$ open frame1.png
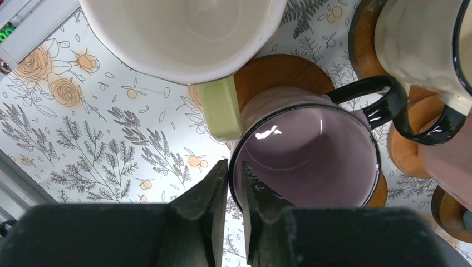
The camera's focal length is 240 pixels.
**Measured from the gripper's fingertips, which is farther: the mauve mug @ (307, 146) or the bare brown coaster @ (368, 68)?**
bare brown coaster

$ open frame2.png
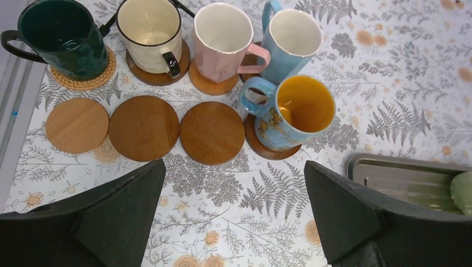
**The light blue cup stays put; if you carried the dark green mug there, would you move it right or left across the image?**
right

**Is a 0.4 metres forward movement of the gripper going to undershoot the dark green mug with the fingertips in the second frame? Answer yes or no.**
no

